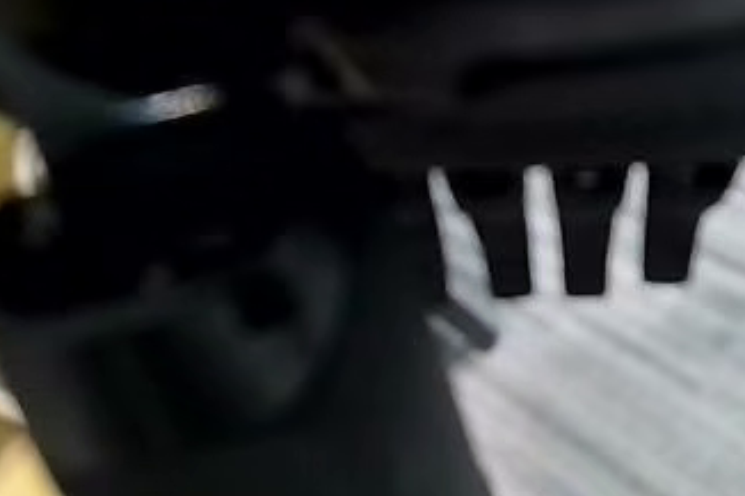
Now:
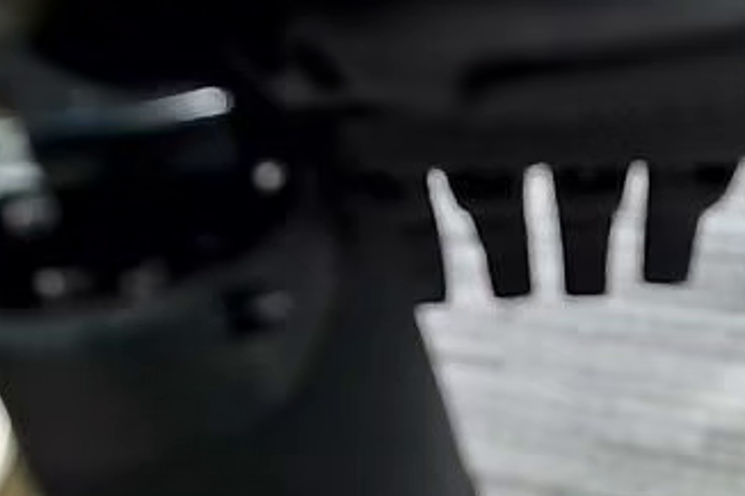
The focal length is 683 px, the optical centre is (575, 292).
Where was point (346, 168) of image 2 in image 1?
on the gripper
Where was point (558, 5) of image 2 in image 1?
on the gripper
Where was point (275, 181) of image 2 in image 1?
moved
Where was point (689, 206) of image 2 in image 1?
on the gripper
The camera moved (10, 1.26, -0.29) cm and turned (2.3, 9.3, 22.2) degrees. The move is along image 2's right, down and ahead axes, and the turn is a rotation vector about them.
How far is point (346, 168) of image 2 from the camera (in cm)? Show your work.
In image 1: it moves with the camera, so can't triangulate
Depth by eye ≈ 7.3 cm
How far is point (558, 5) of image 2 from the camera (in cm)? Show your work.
In image 1: it moves with the camera, so can't triangulate
Depth by eye ≈ 5.0 cm
